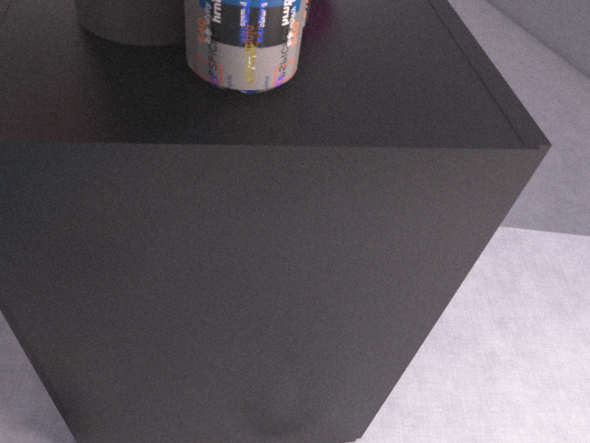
What distance is the surface at [327, 22] from the camera at? Roughly is fine.
35 cm

How far is the surface at [327, 22] to the surface at [62, 433]? Roughly is fine.
56 cm

I want to know how far the surface at [464, 202] is from the camera. Roughly is fine.
31 cm

By how much does the camera's distance to the surface at [62, 433] exceed its distance to the surface at [23, 300]? Roughly is fine.
28 cm

Need the closer of the surface at [77, 323] and the surface at [192, 432] to the camera.
the surface at [77, 323]

Say the depth of the surface at [141, 435]. Roughly is fine.
52 cm

